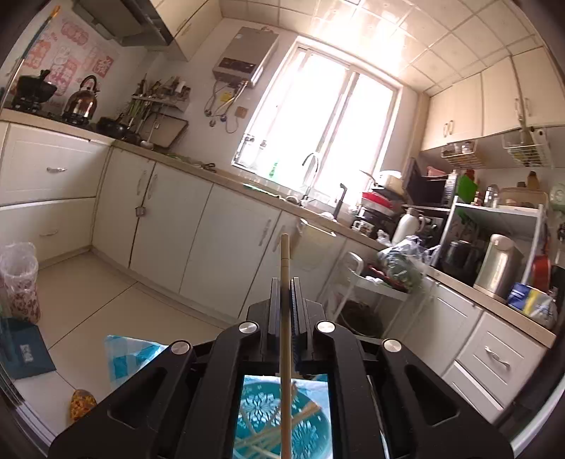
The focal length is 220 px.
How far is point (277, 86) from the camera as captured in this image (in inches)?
61.23

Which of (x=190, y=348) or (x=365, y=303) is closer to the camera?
(x=190, y=348)

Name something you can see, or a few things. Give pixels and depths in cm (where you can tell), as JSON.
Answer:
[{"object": "bin", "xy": [19, 279]}, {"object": "wooden chopstick", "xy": [284, 254]}, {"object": "sink", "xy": [311, 201], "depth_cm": 156.2}, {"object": "teal cut-out basket", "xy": [311, 434]}]

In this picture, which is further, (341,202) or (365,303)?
(341,202)

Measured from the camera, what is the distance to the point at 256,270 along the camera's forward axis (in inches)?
43.80

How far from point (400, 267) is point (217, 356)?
986mm

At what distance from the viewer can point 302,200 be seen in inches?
58.78

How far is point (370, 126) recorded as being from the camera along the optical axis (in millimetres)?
1642

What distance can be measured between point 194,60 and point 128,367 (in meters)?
2.10

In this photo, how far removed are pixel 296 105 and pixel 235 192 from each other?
1062 mm

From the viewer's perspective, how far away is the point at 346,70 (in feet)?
5.11

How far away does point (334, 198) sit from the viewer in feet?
5.45

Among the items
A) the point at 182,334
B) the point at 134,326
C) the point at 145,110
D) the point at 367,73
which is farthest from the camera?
the point at 367,73

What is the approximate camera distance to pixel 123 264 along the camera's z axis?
1070mm

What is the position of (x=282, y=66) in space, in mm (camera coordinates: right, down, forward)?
(9, -1414, 1494)

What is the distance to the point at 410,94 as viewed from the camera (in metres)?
1.51

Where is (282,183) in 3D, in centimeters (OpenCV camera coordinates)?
(0.8, -36.1, 164.7)

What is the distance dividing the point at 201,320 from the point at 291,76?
6.512ft
